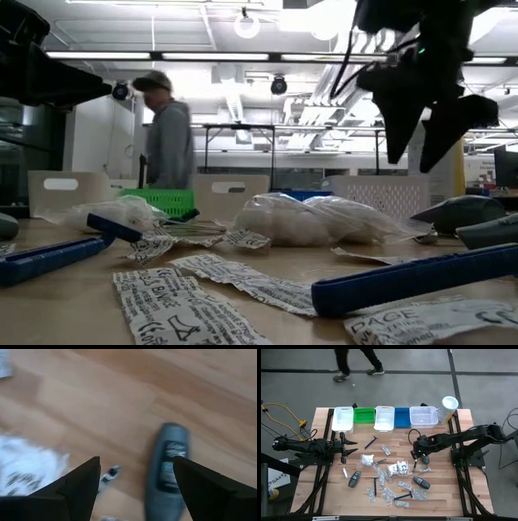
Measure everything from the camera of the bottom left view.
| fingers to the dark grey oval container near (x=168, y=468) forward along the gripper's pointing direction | 5.3cm. |
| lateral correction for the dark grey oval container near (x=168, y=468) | Right. |
